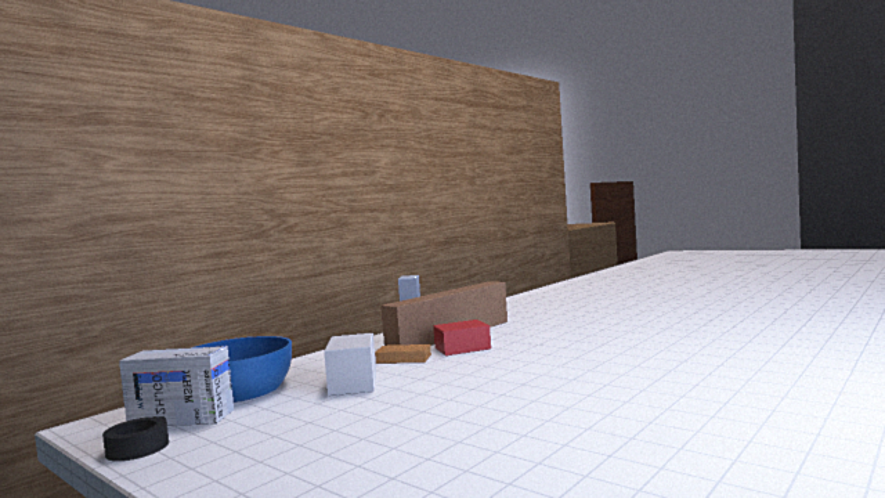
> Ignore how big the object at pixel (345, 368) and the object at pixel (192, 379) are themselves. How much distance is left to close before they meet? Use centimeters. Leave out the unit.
9.2
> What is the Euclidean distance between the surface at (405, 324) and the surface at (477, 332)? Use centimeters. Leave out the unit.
9.3
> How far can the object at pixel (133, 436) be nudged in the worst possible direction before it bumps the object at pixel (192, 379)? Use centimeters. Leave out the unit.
2.7
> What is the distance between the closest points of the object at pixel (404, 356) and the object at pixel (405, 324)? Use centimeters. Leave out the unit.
0.6
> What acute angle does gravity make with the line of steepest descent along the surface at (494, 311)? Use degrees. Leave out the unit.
0
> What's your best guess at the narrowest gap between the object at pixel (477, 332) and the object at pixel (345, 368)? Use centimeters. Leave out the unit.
9.6
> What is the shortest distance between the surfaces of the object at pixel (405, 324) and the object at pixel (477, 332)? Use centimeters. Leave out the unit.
1.6
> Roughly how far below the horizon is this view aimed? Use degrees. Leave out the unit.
4
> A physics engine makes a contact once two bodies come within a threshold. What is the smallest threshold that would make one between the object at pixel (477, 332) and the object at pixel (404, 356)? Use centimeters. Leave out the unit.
1.4
